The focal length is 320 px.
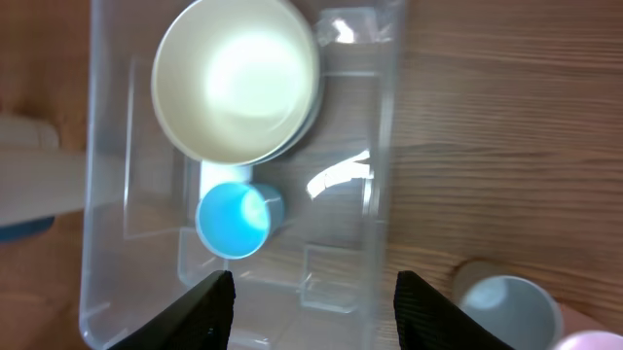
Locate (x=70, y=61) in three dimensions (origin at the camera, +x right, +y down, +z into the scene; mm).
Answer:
(-356, -168, 467)

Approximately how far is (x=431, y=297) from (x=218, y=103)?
33.8cm

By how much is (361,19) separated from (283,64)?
10.7cm

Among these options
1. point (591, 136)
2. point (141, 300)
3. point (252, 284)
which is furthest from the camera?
point (141, 300)

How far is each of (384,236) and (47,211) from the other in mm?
375

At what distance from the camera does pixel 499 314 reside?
34.0cm

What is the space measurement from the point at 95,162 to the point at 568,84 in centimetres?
47.6

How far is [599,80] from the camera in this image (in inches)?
12.30

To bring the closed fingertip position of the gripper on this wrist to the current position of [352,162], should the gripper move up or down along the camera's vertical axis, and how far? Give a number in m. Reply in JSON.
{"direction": "up", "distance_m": 0.048}

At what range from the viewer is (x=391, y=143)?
36.1 centimetres

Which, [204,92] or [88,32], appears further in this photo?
[88,32]

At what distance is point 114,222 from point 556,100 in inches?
18.57

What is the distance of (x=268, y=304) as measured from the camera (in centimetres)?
40.2

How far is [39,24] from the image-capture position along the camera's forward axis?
0.478m

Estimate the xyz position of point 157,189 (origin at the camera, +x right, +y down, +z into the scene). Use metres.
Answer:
(-0.210, 0.021, 0.437)

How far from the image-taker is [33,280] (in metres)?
0.496

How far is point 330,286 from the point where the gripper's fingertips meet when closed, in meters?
0.306

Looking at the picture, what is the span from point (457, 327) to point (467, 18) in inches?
14.52

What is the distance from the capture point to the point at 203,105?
357 millimetres

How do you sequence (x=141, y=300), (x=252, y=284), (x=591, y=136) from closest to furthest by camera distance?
(x=591, y=136), (x=252, y=284), (x=141, y=300)

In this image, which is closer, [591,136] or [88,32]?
[591,136]

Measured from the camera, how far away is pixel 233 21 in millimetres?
328

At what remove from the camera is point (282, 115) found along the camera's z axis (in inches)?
14.10

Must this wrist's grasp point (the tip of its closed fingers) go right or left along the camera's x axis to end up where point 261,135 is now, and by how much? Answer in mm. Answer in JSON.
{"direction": "left", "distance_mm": 53}

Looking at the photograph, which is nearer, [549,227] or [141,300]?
[549,227]

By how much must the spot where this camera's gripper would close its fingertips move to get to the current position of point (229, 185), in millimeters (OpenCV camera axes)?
(-80, -23, 223)

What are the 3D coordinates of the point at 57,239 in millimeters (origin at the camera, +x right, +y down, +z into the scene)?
(-386, 102, 481)
